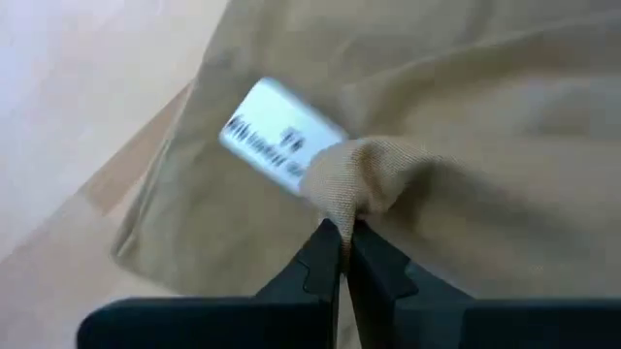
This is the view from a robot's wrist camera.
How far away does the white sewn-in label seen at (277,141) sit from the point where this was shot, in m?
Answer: Approximately 0.145 meters
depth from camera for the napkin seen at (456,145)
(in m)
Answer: Approximately 0.149 meters
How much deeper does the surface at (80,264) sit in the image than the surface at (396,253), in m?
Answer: Approximately 0.071 meters
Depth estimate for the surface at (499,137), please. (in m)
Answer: Approximately 0.152 meters
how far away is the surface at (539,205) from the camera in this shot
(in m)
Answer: Approximately 0.148 meters
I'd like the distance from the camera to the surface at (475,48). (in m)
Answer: Approximately 0.152 meters
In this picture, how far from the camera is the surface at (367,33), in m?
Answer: Approximately 0.151 meters
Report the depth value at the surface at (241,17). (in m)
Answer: Approximately 0.148 meters
